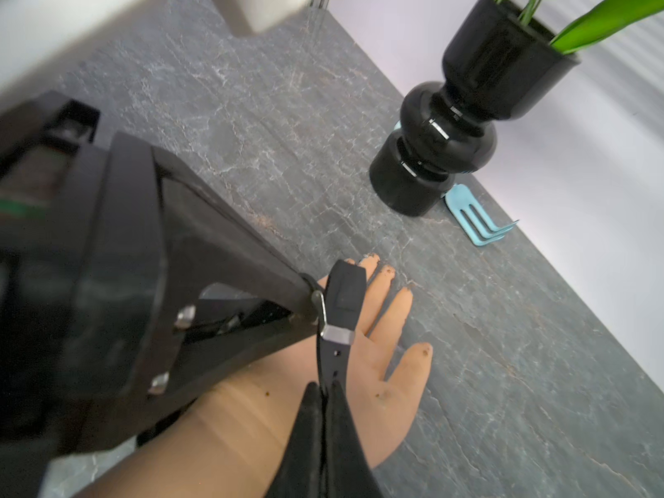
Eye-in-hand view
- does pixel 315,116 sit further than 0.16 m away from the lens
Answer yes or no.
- Yes.
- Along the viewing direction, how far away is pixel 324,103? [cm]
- 38.6 cm.
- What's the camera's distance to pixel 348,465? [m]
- 0.063 m.
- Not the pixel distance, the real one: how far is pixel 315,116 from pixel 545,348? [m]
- 0.366 m.
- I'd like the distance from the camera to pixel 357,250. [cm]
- 27.6 cm.
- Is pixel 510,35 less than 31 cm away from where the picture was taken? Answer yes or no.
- Yes.
